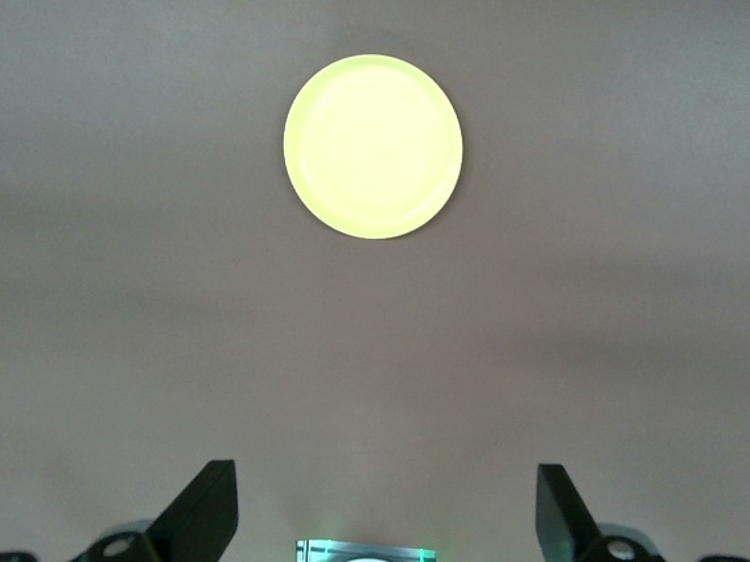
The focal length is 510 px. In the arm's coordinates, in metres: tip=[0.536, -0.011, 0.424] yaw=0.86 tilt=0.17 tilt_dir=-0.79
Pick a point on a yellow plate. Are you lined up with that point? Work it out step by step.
Yellow plate: pixel (373, 148)
Going straight down, the gripper lands at: (416, 237)
Error right in the image ≈ -0.044 m
Error up in the image ≈ 0.098 m
Image right, in the arm's axes = (cos(yaw), sin(yaw)) = (cos(0.86), sin(0.86)) = (0.652, 0.758)
Image up, in the arm's axes = (-sin(yaw), cos(yaw)) = (-0.758, 0.652)
Move = error right × image right + error up × image up = -0.044 × (0.652, 0.758) + 0.098 × (-0.758, 0.652) = (-0.103, 0.031) m
New position = tip + move = (0.536, -0.011) + (-0.103, 0.031) = (0.433, 0.020) m
Length of the move = √((-0.103)² + 0.031²) = 0.108 m
Lined up (within 0.02 m)? 0.108 ≥ 0.02, so no
